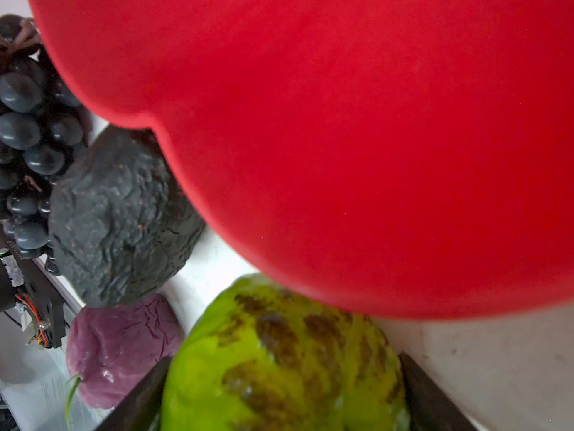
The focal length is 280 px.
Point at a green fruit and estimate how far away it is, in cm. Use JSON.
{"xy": [291, 394], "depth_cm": 5.9}
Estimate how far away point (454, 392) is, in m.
0.092
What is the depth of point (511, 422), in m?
0.084
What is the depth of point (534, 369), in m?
0.078
